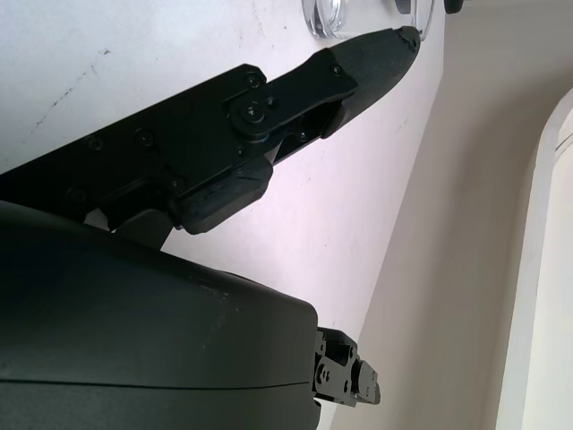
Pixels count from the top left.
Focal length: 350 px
<question>What depth would a depth sensor at the camera report for point [4, 107] (cm)? Leave out the unit.</question>
<answer>11.3</answer>
